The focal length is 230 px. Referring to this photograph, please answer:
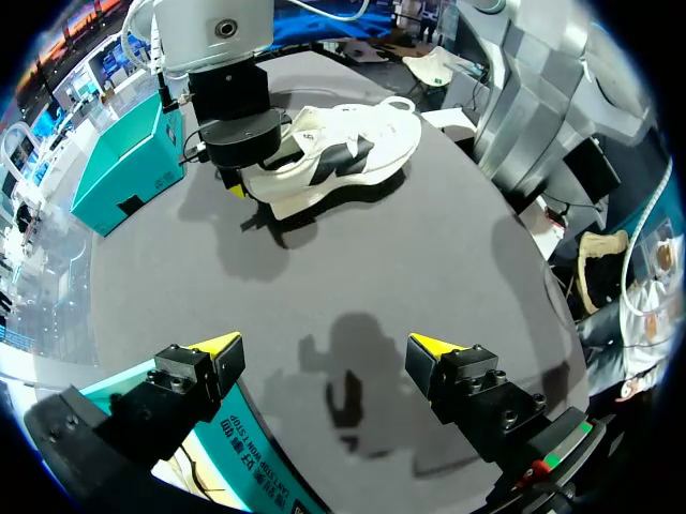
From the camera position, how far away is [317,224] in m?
0.362

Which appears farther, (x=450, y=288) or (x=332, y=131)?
(x=450, y=288)

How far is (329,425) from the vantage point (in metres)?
0.246

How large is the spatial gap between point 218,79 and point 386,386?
39.2 centimetres

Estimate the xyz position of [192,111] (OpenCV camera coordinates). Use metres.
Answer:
(-0.483, -0.485, 0.535)

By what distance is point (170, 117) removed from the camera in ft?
1.291

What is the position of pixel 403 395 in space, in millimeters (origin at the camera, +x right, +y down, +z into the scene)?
(94, 195, 262)

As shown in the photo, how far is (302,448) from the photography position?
0.757 feet

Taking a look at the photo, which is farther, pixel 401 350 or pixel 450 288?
pixel 450 288

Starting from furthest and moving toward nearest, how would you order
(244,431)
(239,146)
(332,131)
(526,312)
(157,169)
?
(157,169), (526,312), (332,131), (244,431), (239,146)

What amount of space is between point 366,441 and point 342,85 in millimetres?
845

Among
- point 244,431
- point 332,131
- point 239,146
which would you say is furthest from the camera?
point 332,131

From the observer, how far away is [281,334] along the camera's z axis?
0.972ft

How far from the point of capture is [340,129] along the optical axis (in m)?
0.275

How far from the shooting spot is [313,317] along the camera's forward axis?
30.6cm

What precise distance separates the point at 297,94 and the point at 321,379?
0.688 m

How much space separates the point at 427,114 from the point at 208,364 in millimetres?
1160

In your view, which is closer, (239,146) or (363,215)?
(239,146)

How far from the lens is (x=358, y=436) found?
0.784 ft

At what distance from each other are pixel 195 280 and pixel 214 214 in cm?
12.6

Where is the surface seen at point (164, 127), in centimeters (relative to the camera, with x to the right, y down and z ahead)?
(-38.6, -28.9, 34.0)

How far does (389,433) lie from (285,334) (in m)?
0.210

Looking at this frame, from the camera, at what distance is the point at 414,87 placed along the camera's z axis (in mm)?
1786
